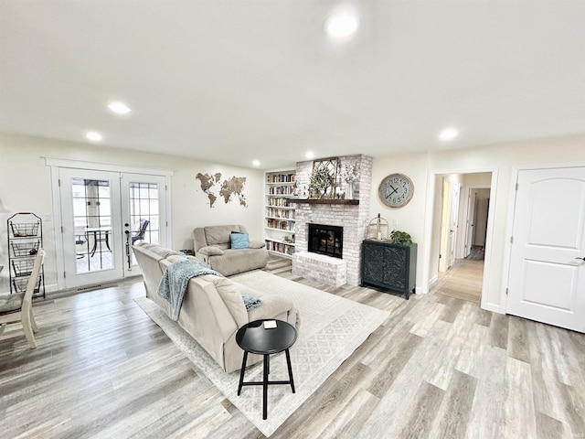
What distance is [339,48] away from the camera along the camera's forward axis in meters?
1.41

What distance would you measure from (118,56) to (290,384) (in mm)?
2655

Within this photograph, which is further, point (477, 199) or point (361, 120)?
point (477, 199)

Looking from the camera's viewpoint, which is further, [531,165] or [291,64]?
[531,165]

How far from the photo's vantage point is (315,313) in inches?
134

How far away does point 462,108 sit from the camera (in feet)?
7.30

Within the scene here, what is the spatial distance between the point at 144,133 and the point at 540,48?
3962mm

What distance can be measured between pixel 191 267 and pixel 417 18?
97.4 inches

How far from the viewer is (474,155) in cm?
370

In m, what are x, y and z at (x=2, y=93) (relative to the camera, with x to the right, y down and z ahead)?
(-2.49, -1.08, 2.11)

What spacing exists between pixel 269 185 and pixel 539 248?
552cm

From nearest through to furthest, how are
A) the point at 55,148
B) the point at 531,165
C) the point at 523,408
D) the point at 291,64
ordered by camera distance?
the point at 291,64
the point at 523,408
the point at 531,165
the point at 55,148

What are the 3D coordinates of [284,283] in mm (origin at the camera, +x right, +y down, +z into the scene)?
(-145, 1189, 4613)

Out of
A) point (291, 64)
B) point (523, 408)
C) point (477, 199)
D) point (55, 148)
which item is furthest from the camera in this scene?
point (477, 199)

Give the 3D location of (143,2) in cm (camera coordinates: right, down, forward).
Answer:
(-67, -98, 111)

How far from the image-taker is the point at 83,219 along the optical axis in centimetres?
422

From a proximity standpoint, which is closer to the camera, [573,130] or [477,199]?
[573,130]

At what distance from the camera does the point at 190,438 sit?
1.61 meters

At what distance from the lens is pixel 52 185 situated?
3.89 meters

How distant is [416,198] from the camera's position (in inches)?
165

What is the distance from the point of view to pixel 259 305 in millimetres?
2344

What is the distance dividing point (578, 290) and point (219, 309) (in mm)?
4248

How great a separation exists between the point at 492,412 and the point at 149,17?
3362mm
